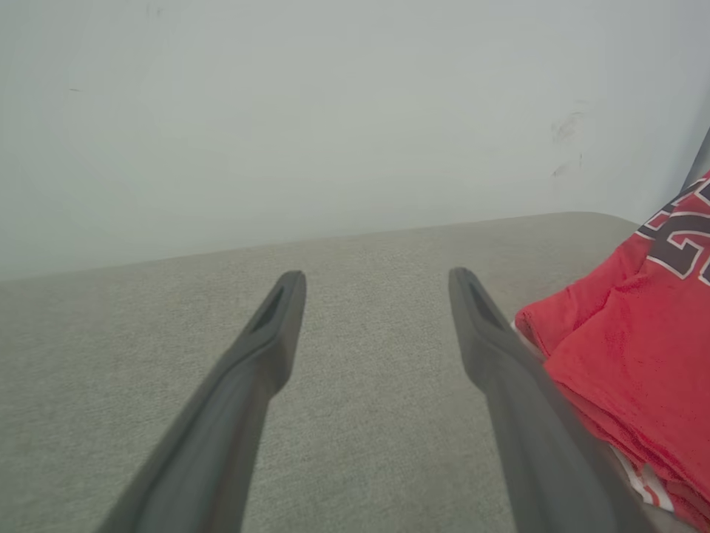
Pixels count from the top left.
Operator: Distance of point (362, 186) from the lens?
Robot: about 637 millimeters
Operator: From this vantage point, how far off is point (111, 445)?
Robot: about 218 millimeters
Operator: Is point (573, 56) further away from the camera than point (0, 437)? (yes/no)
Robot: yes
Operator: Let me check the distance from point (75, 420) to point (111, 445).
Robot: about 35 millimeters
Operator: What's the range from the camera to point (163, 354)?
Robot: about 279 millimeters
